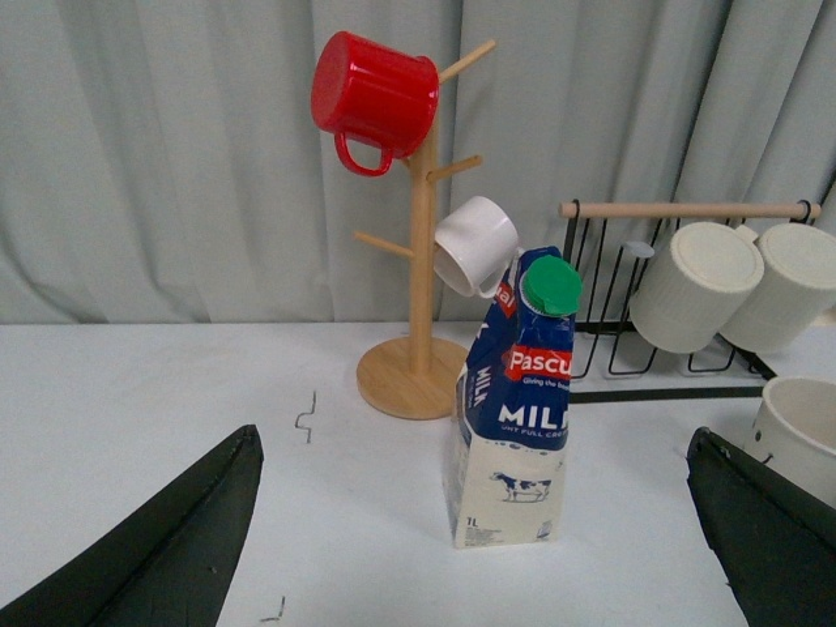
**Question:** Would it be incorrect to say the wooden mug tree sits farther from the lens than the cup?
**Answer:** No.

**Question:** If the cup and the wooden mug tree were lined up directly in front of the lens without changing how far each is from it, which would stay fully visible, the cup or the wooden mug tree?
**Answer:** The cup.

